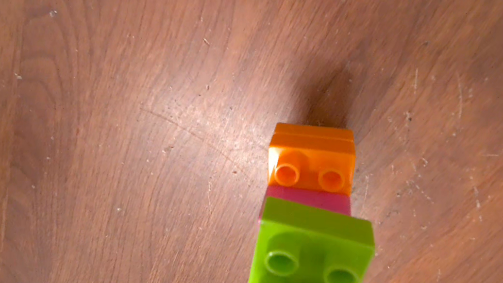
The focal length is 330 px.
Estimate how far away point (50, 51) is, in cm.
16.9
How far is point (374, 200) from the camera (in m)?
0.169
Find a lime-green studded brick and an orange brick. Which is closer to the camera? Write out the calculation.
Lime-green studded brick: at (314, 248), depth ≈ 9.2 cm
Orange brick: at (311, 153), depth ≈ 12.0 cm
Comparison: 9.2 < 12.0
Closer to the camera: lime-green studded brick
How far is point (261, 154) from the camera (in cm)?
17.0
